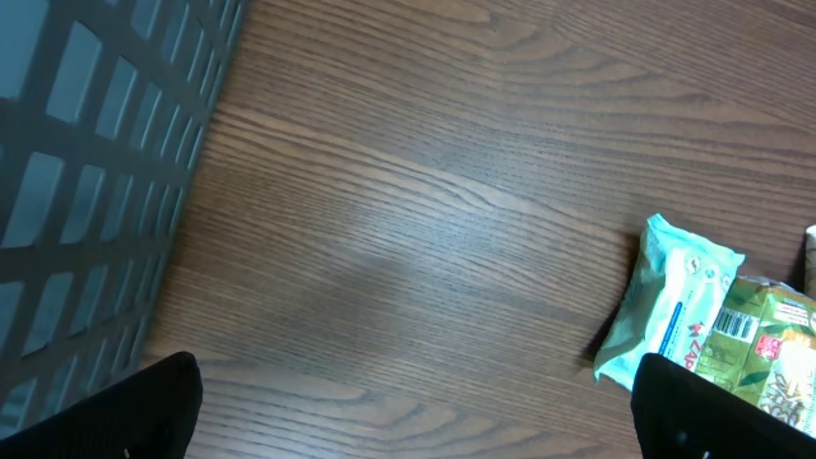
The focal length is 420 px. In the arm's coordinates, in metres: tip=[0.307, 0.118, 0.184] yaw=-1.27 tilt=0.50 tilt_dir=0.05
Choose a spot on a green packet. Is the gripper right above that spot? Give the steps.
Green packet: pixel (757, 358)
Going straight down, the gripper lands at: (371, 286)
Offset right in the image ~ 0.273 m
Offset up in the image ~ -0.051 m
Image right, in the arm's axes = (cos(yaw), sin(yaw)) = (cos(-1.27), sin(-1.27)) = (0.296, -0.955)
Image up, in the arm's axes = (-sin(yaw), cos(yaw)) = (0.955, 0.296)
Move = offset right * image right + offset up * image up = 0.273 * (0.296, -0.955) + (-0.051) * (0.955, 0.296) = (0.032, -0.276) m
New position = tip + move = (0.307, 0.118) + (0.032, -0.276) = (0.339, -0.158) m
Distance to move = sqrt(0.032**2 + (-0.276)**2) = 0.278 m
Lined up (within 0.02 m)? 0.278 >= 0.02, so no
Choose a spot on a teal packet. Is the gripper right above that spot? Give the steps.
Teal packet: pixel (686, 267)
Going straight down, the gripper lands at: (371, 286)
Offset right in the image ~ 0.214 m
Offset up in the image ~ 0.014 m
Image right, in the arm's axes = (cos(yaw), sin(yaw)) = (cos(-1.27), sin(-1.27)) = (0.296, -0.955)
Image up, in the arm's axes = (-sin(yaw), cos(yaw)) = (0.955, 0.296)
Move = offset right * image right + offset up * image up = 0.214 * (0.296, -0.955) + 0.014 * (0.955, 0.296) = (0.077, -0.200) m
New position = tip + move = (0.307, 0.118) + (0.077, -0.200) = (0.384, -0.082) m
Distance to move = sqrt(0.077**2 + (-0.200)**2) = 0.214 m
Lined up (within 0.02 m)? 0.214 >= 0.02, so no
